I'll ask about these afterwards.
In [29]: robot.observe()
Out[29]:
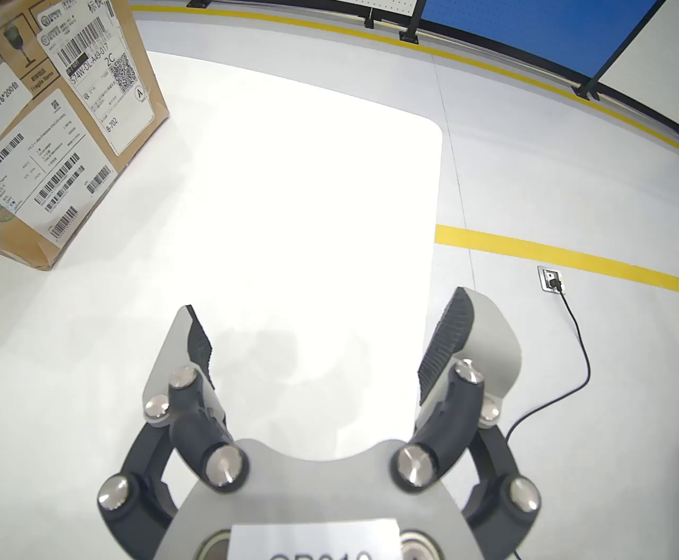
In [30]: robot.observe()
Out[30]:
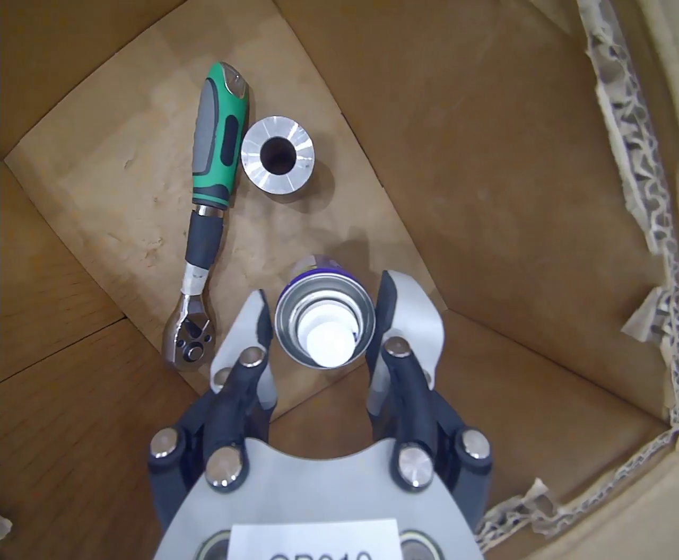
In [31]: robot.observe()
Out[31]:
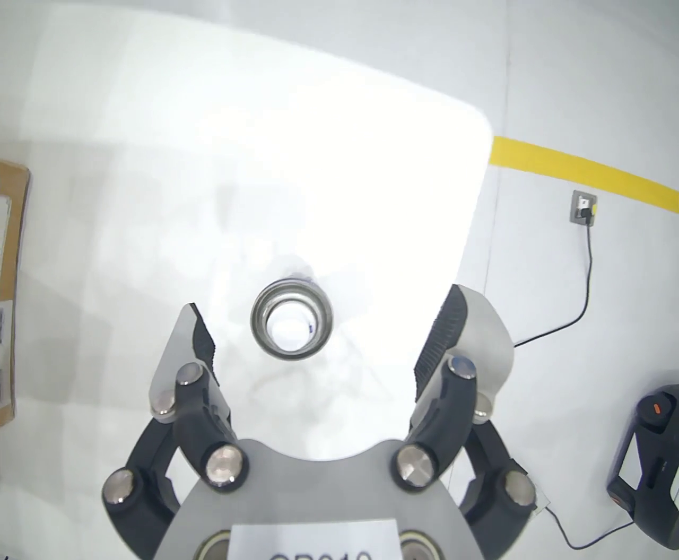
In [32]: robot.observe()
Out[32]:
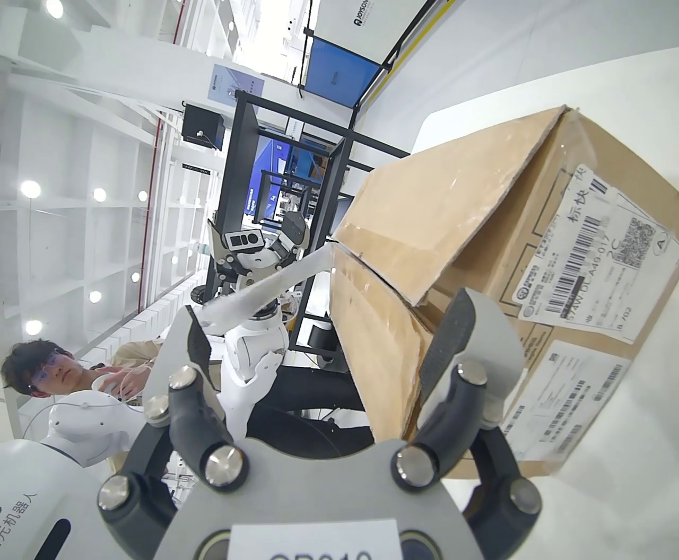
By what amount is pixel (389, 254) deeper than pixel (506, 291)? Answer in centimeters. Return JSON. {"result_cm": 5}
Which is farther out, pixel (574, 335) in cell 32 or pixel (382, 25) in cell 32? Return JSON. {"result": "pixel (382, 25) in cell 32"}
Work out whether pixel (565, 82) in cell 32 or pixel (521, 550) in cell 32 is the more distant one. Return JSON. {"result": "pixel (565, 82) in cell 32"}
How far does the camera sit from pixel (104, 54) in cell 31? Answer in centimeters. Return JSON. {"result_cm": 19}
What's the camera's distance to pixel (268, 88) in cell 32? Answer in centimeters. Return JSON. {"result_cm": 317}
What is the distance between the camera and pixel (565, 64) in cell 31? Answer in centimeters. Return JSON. {"result_cm": 82}
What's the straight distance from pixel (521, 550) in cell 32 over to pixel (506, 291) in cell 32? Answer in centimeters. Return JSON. {"result_cm": 27}
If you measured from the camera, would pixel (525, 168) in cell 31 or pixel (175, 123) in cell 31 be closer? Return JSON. {"result": "pixel (175, 123) in cell 31"}
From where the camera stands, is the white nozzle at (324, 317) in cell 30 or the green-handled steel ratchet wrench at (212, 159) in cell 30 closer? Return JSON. {"result": "white nozzle"}
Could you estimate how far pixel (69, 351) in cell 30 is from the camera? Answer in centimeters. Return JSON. {"result_cm": 14}
